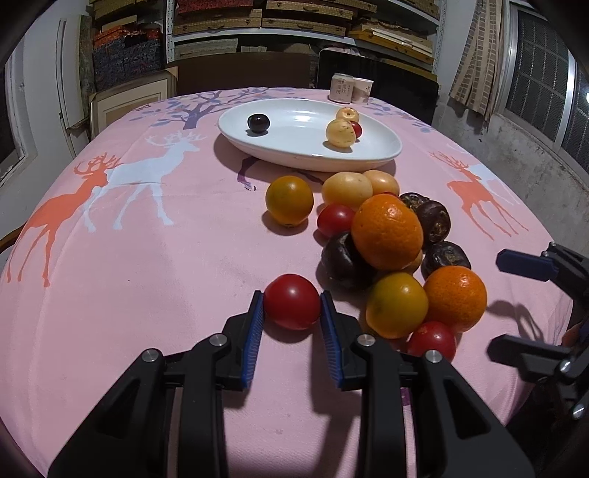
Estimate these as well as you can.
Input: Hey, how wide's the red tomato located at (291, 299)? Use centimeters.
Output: 2.9 cm.
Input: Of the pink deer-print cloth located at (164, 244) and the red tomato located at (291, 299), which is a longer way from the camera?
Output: The pink deer-print cloth.
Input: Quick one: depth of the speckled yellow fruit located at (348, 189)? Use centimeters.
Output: 16.9 cm.
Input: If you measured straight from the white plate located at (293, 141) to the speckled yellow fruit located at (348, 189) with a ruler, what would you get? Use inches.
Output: 6.1 in.
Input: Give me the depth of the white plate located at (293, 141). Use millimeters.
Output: 284 mm.
